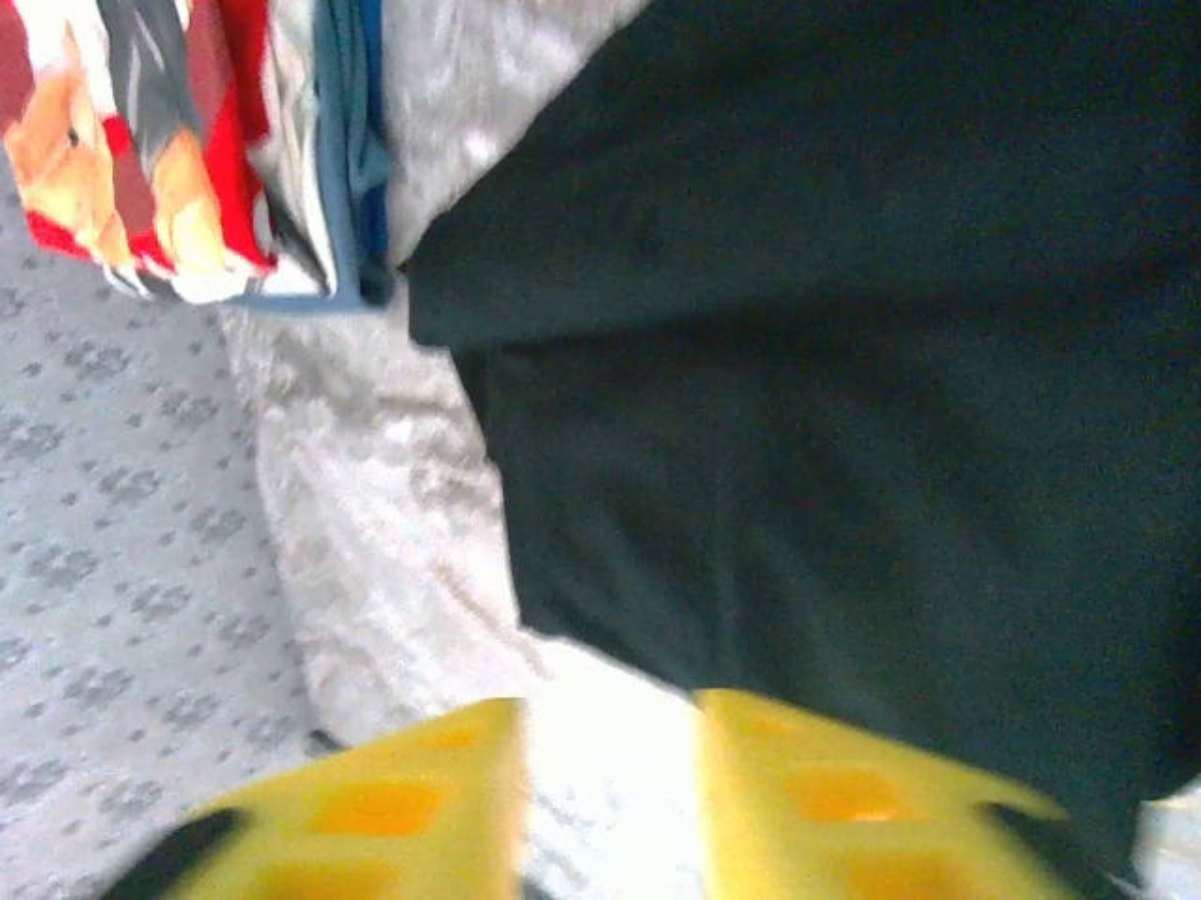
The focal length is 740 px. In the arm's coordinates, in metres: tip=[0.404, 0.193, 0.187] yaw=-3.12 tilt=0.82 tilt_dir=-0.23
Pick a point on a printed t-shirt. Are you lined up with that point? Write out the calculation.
Printed t-shirt: at (113, 132)
Where the gripper would land if lowered straight down: (1001, 484)
Gap right in the image ≈ -0.423 m
Gap up in the image ≈ 0.129 m
Image right, in the arm's axes = (cos(yaw), sin(yaw)) = (cos(-3.12), sin(-3.12)) = (-1.000, -0.022)
Image up, in the arm's axes = (-sin(yaw), cos(yaw)) = (0.022, -1.000)
Move = gap right × image right + gap up × image up = -0.423 × (-1.000, -0.022) + 0.129 × (0.022, -1.000) = (0.426, -0.120) m
Target = tip + move = (0.404, 0.193) + (0.426, -0.120) = (0.830, 0.073) m
Distance to move = √(0.426² + (-0.120)²) = 0.443 m
Lined up (within 0.02 m)? 0.443 ≥ 0.02, so no
